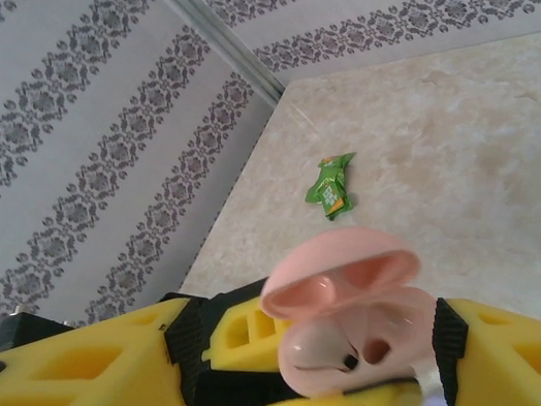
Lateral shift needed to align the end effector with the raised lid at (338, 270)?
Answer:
0.005 meters right.
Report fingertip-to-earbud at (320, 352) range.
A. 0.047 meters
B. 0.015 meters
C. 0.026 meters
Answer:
C
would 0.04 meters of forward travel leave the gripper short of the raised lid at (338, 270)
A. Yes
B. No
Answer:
B
